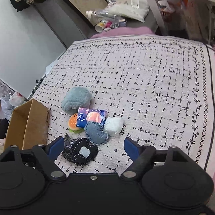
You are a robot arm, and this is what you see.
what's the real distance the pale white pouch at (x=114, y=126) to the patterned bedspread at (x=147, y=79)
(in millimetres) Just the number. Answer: 172
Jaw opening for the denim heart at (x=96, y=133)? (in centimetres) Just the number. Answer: 6.4
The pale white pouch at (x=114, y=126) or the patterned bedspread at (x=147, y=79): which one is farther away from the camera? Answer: patterned bedspread
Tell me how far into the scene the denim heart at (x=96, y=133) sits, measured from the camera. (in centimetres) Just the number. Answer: 27.7
